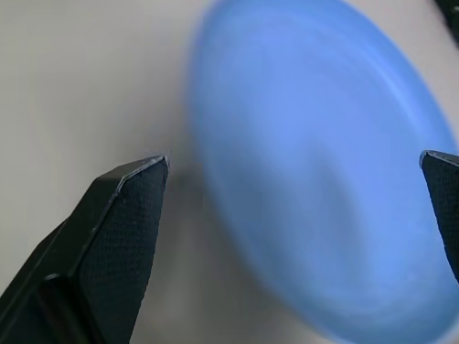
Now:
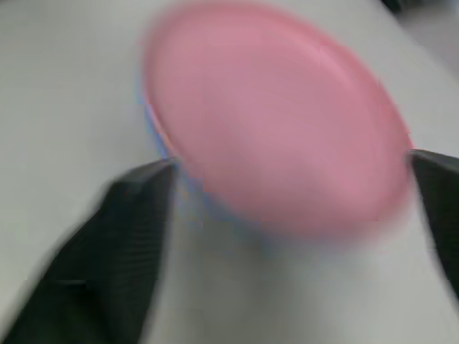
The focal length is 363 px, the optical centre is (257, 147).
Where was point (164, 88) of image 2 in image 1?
[208, 79]
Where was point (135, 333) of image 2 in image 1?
on the gripper
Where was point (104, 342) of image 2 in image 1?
on the gripper
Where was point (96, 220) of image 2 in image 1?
on the gripper
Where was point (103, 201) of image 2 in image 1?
on the gripper
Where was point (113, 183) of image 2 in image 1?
on the gripper
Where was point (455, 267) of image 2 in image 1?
on the gripper
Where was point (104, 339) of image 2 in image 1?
on the gripper
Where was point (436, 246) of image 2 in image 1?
on the gripper
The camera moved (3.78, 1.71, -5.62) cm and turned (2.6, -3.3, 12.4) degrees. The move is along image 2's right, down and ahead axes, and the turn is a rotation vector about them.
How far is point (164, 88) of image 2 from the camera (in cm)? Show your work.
In image 1: (208, 79)
Lens distortion: small
Corrected for the turn = (208, 79) rotated by (-2.6, 3.3, -12.4) degrees = (218, 106)
Disparity in x = 218 - 164 = 54 px
Pixels from centre = 218 - 257 = -39 px
Depth = (focal length · move right - pixels from centre · move ahead) / disparity = (363 · 3.78 - (-39) · (-5.62)) / 54 = (1372.14 - 219.18) / 54 = 1152.96 / 54 = 21.4 cm
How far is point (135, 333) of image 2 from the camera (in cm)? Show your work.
In image 1: it moves with the camera, so can't triangulate
Depth ≈ 7.0 cm
